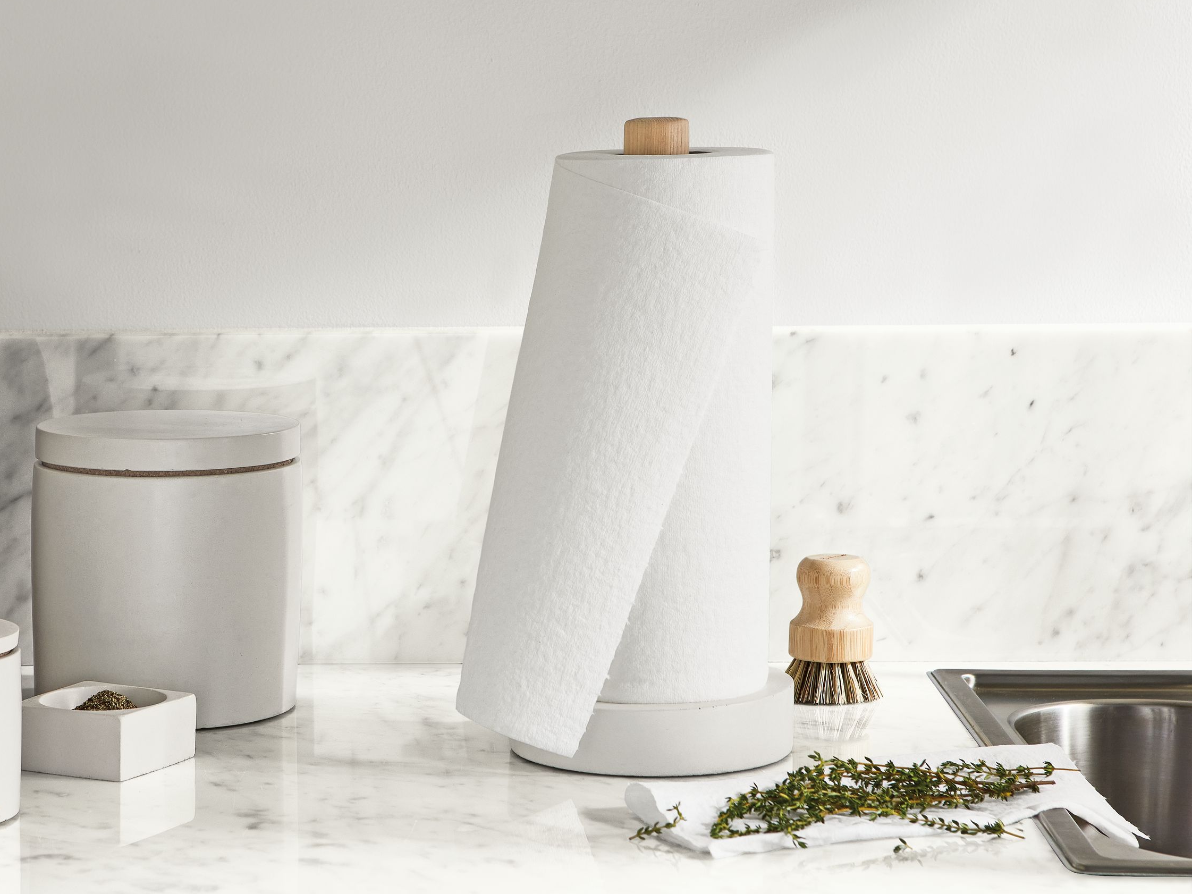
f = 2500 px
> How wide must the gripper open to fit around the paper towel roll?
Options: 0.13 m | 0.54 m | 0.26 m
0.13 m
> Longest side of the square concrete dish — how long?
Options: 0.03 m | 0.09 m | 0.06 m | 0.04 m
0.09 m
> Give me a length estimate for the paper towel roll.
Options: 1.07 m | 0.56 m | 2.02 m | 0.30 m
0.30 m
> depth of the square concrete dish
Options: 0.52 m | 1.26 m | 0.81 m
1.26 m
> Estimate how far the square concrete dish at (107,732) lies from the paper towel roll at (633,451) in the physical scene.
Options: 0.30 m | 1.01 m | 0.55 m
0.30 m
